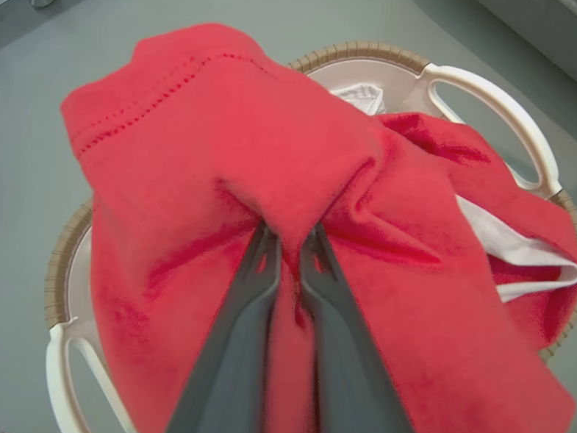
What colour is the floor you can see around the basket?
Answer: The floor is grey.
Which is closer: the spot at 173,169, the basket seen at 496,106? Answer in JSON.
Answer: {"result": "spot at 173,169"}
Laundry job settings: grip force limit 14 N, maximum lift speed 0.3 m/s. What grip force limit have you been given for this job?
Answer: The grip force limit is 14 N.
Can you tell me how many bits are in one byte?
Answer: Eight bits
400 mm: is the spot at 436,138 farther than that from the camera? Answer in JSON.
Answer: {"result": false}
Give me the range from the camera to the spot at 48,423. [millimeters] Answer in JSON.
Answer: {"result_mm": 315}
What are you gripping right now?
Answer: I'm gripping a piece of soft red fabric that looks like a garment.
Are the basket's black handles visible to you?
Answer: The basket's handles are visible, but they are white or cream rather than black.
